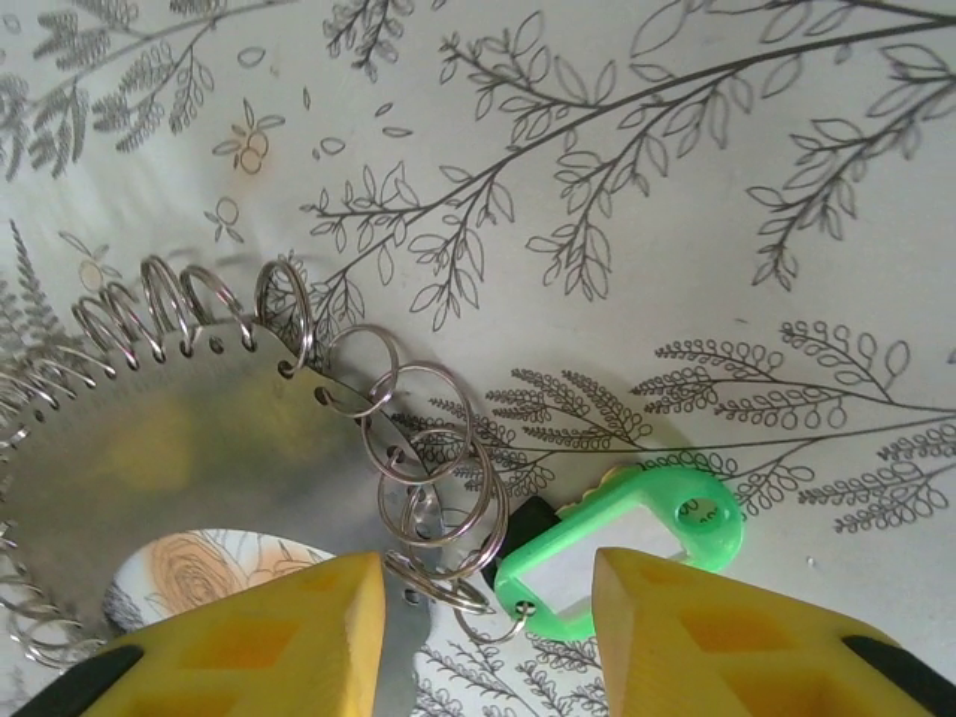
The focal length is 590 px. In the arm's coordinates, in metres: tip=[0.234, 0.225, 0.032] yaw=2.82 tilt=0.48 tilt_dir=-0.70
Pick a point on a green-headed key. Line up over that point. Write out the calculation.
Green-headed key: pixel (577, 566)
Where the gripper would land: (522, 535)
Offset right in the picture ≈ 0.009 m
Offset up in the picture ≈ -0.006 m
Picture right, in the arm's axes = (cos(yaw), sin(yaw)) = (cos(2.82), sin(2.82)) = (-0.949, 0.316)
Picture up, in the arm's axes = (-sin(yaw), cos(yaw)) = (-0.316, -0.949)
Move = offset right × picture right + offset up × picture up = 0.009 × (-0.949, 0.316) + (-0.006) × (-0.316, -0.949) = (-0.007, 0.009) m
New position = tip + move = (0.234, 0.225) + (-0.007, 0.009) = (0.227, 0.234) m
Length of the move = √((-0.007)² + 0.009²) = 0.011 m
Lined up to begin with (within 0.02 m)? 0.011 < 0.02, so yes
